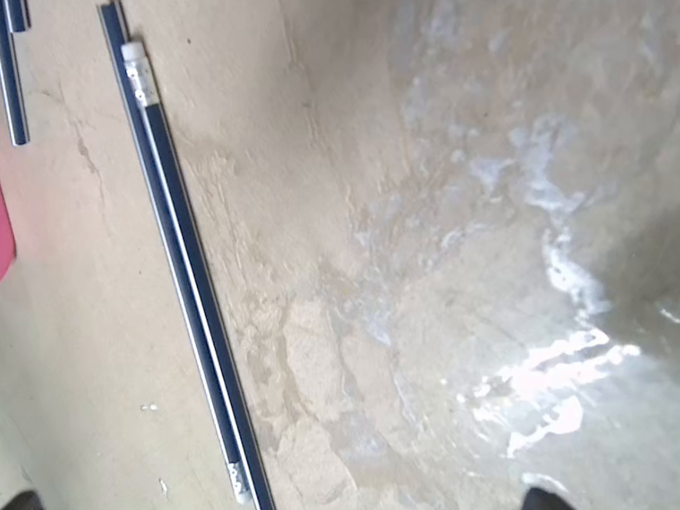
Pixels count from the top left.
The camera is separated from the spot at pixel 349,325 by 165 mm.
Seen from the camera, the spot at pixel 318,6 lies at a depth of 130 mm.
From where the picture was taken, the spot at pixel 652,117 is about 104 mm away.
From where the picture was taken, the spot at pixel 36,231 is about 259 mm away.
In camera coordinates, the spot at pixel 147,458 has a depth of 277 mm.
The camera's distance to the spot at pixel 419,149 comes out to 131 mm.
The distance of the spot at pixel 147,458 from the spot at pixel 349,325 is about 175 mm.
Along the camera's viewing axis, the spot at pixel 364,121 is 136 mm out.
